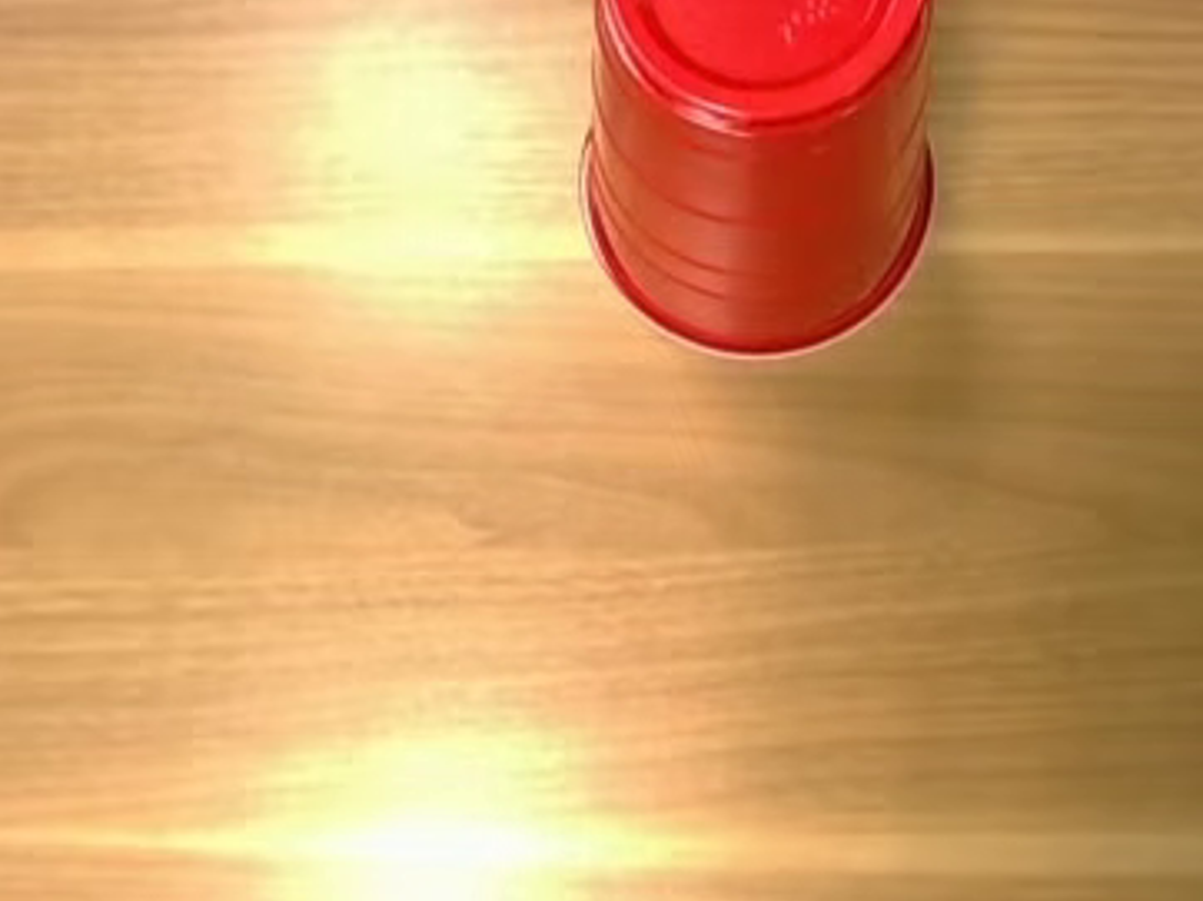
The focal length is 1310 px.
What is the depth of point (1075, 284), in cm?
34.8
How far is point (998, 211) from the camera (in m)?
0.35
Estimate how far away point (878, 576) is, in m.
0.35
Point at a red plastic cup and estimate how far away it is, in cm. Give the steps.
Position in the image: (756, 154)
Endpoints: (596, 93), (925, 93)
Size in pixels = 925 - 596 = 329 px
Actual size ~ 6.7 cm
Depth = focal length * actual size / size in pixels = 1310 * 6.7 / 329 = 26.7 cm
